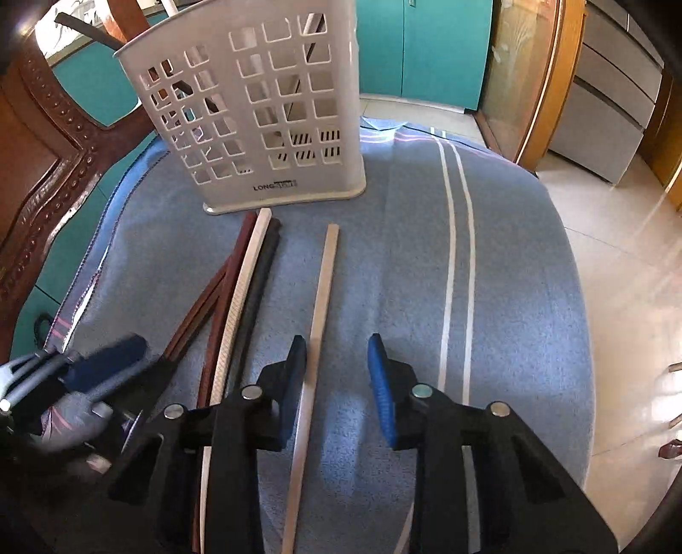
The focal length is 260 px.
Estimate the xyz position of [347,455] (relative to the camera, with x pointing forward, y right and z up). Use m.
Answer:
(0.099, 0.005, -0.081)

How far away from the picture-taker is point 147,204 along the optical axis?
19.6 cm

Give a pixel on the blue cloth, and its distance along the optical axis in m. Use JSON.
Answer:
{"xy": [426, 264], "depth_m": 0.145}

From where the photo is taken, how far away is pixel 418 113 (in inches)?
43.19

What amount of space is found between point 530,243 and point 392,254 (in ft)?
0.317

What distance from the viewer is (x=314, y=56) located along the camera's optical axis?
97 millimetres

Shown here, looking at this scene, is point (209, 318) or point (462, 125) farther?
point (462, 125)

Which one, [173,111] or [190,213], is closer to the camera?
[173,111]

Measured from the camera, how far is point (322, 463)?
0.323 ft

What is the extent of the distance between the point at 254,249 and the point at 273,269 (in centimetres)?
1.7

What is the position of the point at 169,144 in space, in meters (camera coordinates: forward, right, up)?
(0.135, -0.114, 0.091)

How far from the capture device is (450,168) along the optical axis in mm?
181

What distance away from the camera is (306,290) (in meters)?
0.147

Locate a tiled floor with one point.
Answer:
[618,264]

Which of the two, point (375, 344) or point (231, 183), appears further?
point (231, 183)

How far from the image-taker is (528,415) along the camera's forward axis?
91mm

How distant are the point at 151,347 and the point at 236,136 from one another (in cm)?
14.5

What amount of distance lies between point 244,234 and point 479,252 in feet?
0.487

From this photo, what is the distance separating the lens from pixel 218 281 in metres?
0.153

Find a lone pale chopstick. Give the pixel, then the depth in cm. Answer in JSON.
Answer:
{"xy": [322, 290], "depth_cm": 14.5}
